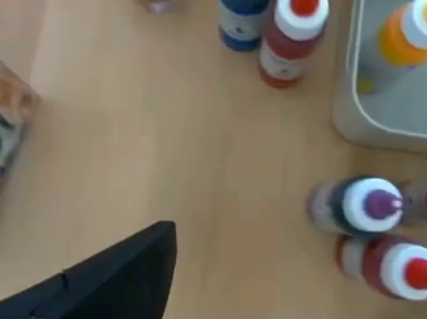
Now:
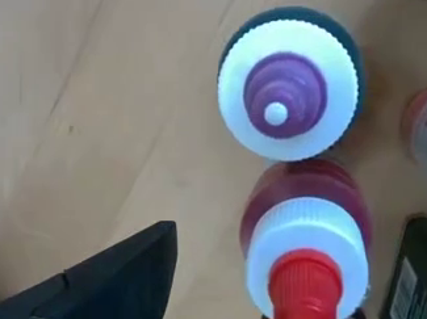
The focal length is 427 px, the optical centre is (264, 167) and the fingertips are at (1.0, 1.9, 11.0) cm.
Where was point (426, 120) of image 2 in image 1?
[408, 201]
